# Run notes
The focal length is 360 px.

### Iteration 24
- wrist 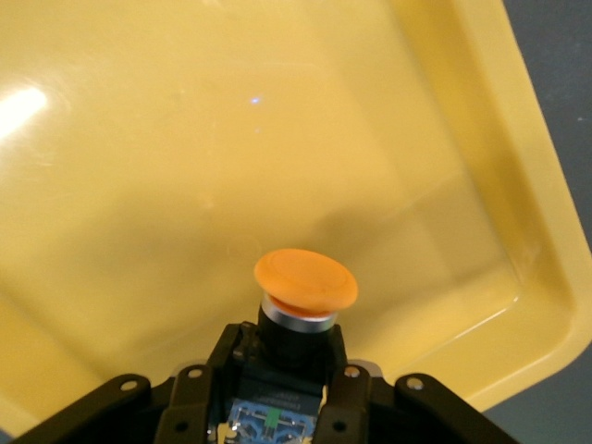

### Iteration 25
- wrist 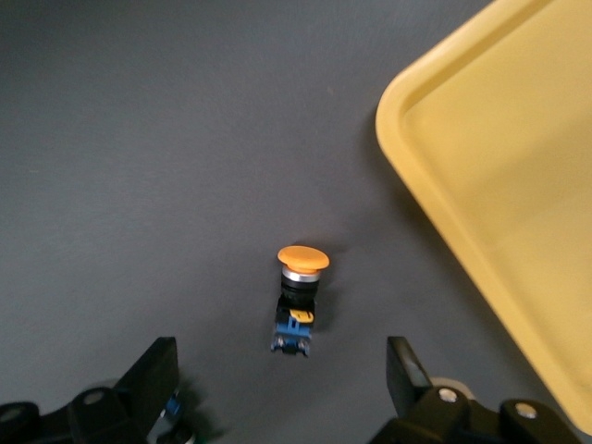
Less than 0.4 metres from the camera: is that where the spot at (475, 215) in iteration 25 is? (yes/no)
Yes
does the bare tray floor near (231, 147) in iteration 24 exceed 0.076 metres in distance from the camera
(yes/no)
Yes
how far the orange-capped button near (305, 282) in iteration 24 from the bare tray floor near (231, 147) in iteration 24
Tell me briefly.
0.068 metres
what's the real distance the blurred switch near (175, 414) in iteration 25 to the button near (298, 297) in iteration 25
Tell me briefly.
About 0.159 metres.
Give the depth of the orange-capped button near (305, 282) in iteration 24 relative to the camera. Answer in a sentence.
I'd estimate 0.132 metres.
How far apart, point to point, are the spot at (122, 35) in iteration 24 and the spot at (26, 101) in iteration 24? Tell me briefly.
Looks like 0.047 metres.
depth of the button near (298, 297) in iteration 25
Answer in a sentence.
It's 0.267 metres away.
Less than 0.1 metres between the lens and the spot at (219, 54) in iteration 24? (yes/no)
No
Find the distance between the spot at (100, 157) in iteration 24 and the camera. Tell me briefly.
Depth: 0.152 metres.
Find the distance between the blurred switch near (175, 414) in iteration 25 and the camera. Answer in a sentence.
It's about 0.308 metres away.
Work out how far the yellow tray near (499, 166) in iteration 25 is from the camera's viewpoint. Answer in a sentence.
The camera is 0.269 metres from the yellow tray near (499, 166) in iteration 25.
